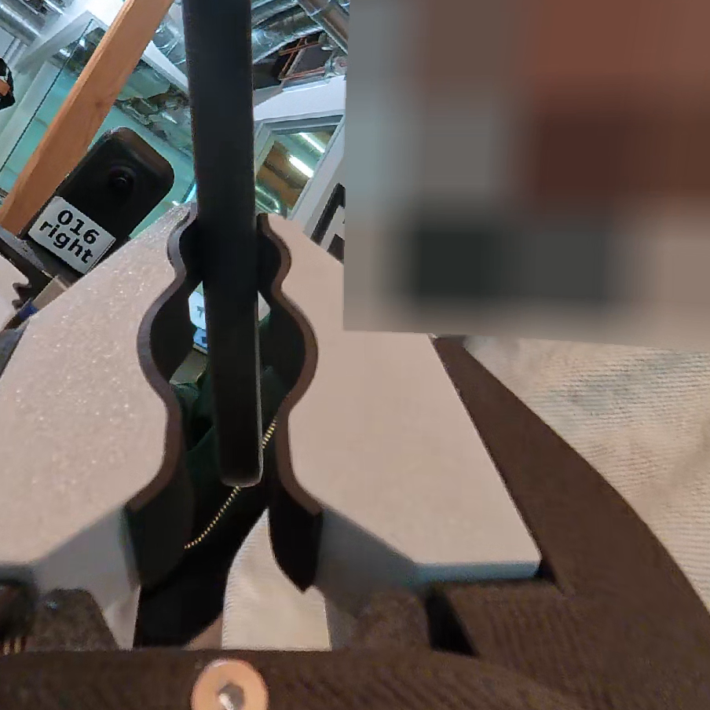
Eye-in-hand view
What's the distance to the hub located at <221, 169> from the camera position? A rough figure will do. ~11 cm.
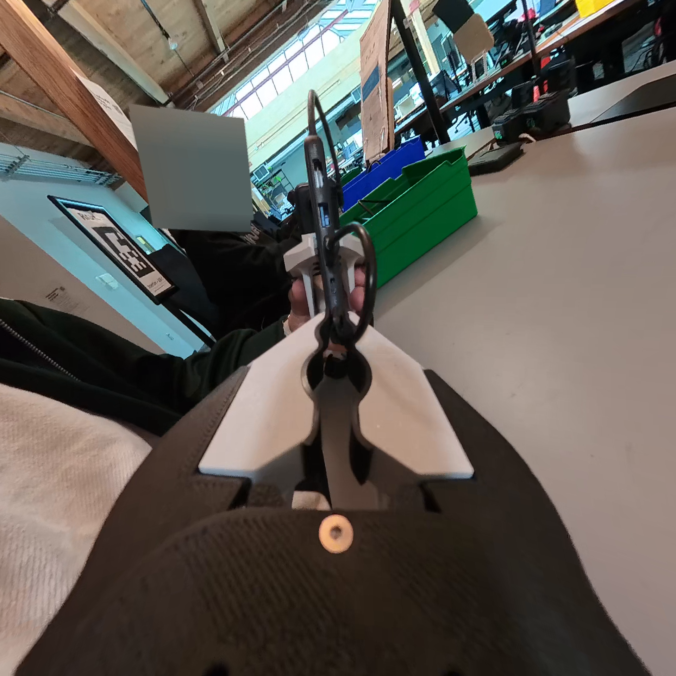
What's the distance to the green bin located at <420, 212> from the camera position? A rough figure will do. ~43 cm.
